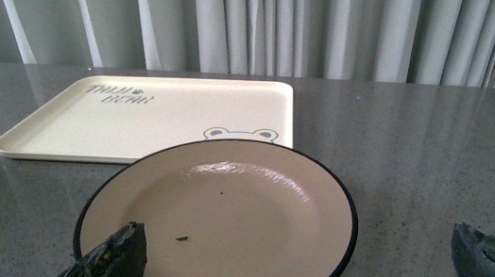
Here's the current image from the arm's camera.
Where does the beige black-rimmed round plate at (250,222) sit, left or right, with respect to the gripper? Left.
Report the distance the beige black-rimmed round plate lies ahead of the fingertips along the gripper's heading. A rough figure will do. 19 centimeters.
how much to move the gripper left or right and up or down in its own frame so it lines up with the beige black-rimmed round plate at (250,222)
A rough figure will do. Left 2 centimeters, down 16 centimeters.
